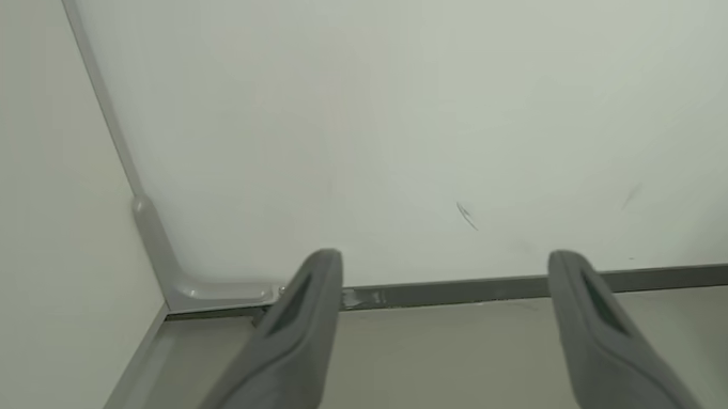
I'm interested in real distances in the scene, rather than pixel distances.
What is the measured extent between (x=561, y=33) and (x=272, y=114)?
0.44m

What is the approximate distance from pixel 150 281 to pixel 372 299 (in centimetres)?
36.4

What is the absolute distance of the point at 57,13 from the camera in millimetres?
763

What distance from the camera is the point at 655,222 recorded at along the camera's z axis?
827 millimetres

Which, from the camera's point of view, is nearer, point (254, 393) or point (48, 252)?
point (254, 393)

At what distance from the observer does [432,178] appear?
2.748 feet

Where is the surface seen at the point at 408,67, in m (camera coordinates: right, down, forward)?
(0.067, -0.198, 0.762)

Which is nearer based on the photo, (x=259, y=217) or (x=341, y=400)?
(x=341, y=400)

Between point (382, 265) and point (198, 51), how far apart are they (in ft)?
1.44

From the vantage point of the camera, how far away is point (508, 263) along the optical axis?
89.7 cm

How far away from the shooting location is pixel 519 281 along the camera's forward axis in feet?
2.98

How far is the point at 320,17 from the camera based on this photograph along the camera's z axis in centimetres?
74.9

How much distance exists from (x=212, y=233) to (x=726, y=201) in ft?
2.88

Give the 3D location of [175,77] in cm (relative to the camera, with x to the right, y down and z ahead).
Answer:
(-26.8, -18.4, 81.5)

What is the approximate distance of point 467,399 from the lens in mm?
745

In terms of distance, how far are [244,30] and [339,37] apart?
132 mm

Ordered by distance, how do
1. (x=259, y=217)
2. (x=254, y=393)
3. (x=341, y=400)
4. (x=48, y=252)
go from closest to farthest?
(x=254, y=393) → (x=48, y=252) → (x=341, y=400) → (x=259, y=217)

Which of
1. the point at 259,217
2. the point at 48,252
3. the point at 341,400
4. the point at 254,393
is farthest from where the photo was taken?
the point at 259,217

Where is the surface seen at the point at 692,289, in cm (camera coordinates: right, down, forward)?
(60.8, 15.8, 87.1)

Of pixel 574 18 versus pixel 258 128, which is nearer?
pixel 574 18

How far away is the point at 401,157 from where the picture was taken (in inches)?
32.55

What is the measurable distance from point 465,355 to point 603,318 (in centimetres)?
78.2

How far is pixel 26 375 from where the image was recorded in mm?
617
